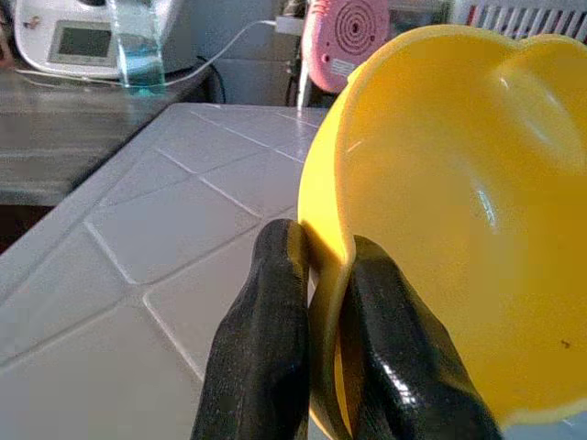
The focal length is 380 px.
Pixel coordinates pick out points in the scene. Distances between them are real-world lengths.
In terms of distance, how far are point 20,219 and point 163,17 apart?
46.1 centimetres

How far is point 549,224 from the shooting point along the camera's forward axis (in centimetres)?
14.8

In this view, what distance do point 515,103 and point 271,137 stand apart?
1.137 feet

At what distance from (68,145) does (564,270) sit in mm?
448

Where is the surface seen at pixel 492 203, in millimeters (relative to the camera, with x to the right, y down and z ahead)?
(82, -6, 156)

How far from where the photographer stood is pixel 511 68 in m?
0.133

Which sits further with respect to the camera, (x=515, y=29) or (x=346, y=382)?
(x=515, y=29)

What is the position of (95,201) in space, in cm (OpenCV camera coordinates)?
(-16.2, -1.2, 29.6)

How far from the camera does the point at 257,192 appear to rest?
12.72 inches

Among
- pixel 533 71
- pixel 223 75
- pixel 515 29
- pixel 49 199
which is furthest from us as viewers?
pixel 223 75

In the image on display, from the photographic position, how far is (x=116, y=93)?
614mm

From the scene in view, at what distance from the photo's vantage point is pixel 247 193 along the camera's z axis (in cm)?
32.0

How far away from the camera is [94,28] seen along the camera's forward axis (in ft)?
2.108

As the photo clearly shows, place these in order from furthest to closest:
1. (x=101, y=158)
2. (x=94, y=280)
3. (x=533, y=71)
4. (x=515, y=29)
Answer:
(x=515, y=29), (x=101, y=158), (x=94, y=280), (x=533, y=71)

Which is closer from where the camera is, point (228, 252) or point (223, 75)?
point (228, 252)

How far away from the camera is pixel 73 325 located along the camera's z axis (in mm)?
182

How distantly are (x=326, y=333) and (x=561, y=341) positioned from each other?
106 millimetres

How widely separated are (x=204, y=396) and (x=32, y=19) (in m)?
0.837

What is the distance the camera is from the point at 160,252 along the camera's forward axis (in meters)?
0.240

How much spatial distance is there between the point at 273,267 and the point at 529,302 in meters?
0.121

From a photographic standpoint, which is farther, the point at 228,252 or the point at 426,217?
the point at 228,252

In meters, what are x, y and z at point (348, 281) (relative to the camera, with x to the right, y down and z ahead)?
(0.010, 0.013, 0.074)

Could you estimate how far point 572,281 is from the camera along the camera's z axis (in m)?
0.139
